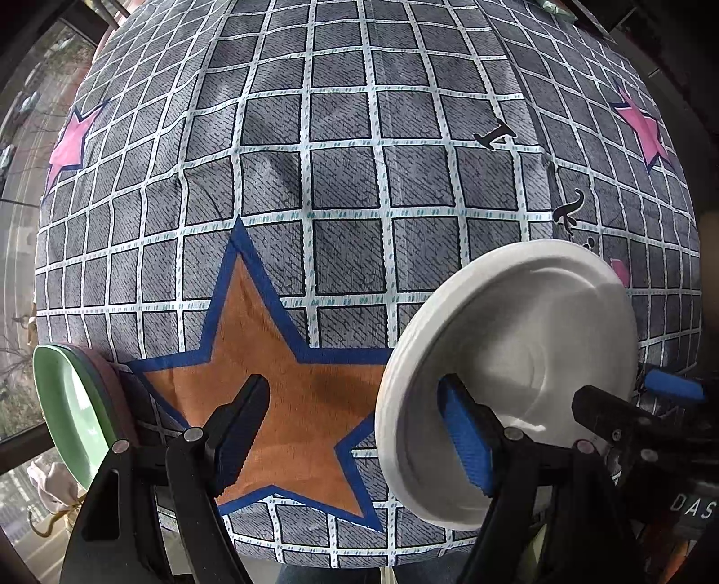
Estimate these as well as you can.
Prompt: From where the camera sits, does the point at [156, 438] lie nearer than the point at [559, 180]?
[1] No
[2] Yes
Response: 1

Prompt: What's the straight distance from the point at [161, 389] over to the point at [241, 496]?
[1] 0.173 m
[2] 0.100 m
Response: 2

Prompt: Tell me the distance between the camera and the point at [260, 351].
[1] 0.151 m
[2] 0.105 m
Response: 1

